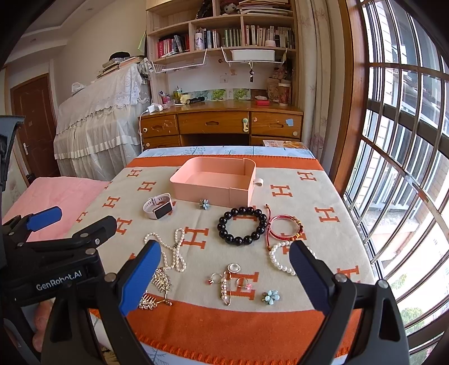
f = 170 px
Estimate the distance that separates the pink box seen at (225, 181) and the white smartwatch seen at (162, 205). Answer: 16 cm
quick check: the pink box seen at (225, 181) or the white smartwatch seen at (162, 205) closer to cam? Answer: the white smartwatch
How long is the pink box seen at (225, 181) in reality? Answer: 21 cm
